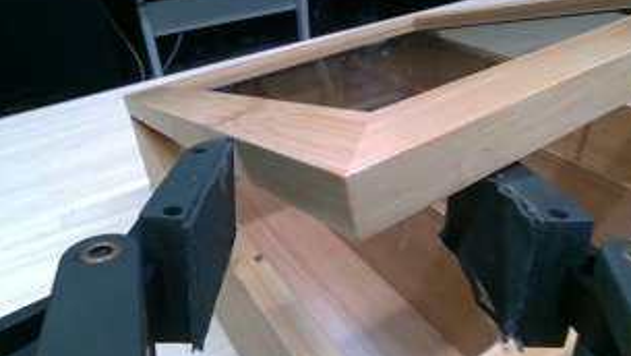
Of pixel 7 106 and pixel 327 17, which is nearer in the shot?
pixel 7 106

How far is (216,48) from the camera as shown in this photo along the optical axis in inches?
93.46

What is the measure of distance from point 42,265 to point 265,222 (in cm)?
13.6

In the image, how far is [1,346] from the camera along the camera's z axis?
62mm

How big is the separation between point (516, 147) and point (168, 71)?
2.340 m

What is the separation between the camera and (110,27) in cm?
188.5

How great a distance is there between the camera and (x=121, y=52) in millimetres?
1972

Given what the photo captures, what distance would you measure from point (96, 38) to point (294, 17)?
45.72 inches

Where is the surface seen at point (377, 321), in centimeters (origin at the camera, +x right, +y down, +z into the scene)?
(3.0, 6.9, 22.0)

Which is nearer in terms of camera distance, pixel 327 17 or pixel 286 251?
pixel 286 251

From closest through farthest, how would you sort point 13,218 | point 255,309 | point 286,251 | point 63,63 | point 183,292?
point 183,292 → point 255,309 → point 286,251 → point 13,218 → point 63,63

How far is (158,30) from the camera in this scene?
76.66 inches

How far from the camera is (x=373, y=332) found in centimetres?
21.6

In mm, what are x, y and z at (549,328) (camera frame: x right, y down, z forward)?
(38, 25, 76)

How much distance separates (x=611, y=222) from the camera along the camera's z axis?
201 mm

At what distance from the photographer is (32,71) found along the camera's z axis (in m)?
1.797

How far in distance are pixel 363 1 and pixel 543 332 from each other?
2.771 metres

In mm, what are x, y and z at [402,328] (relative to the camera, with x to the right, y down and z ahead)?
(41, 70, 217)

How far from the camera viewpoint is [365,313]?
225 millimetres

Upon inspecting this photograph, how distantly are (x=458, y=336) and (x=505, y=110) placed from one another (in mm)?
145

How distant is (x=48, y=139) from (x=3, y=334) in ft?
1.310

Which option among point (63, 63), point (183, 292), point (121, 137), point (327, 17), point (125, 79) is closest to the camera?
point (183, 292)
